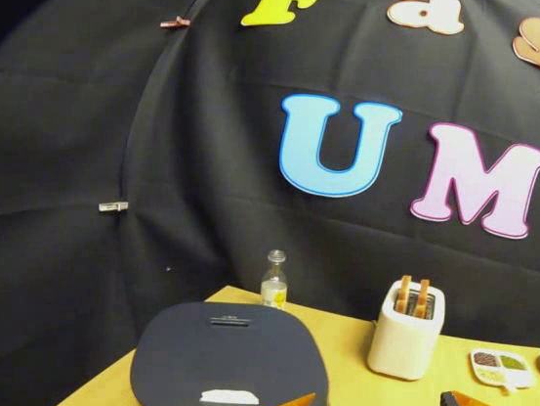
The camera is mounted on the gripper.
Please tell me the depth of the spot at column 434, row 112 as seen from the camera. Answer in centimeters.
73.9 centimeters
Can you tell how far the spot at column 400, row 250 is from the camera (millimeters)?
790 millimeters
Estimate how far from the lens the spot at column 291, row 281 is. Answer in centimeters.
92.0 centimeters
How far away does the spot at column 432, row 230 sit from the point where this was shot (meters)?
0.754 meters
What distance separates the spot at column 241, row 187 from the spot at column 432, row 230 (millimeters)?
568 millimeters
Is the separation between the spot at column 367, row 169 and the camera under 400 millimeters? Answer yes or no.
No
